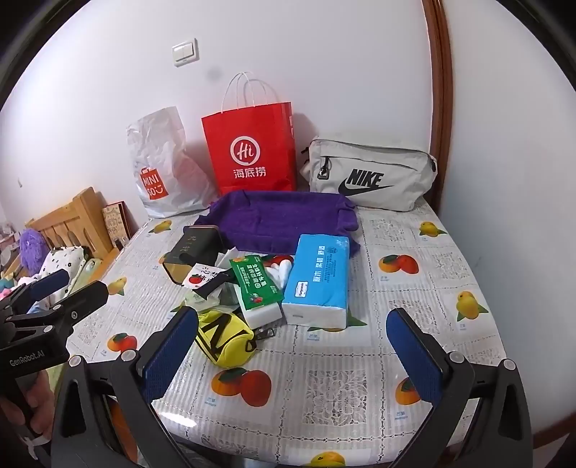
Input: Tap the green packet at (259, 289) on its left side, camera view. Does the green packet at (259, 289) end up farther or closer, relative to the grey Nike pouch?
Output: closer
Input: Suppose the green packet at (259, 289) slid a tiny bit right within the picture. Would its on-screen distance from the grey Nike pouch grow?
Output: no
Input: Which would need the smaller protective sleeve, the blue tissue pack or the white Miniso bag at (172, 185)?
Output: the blue tissue pack
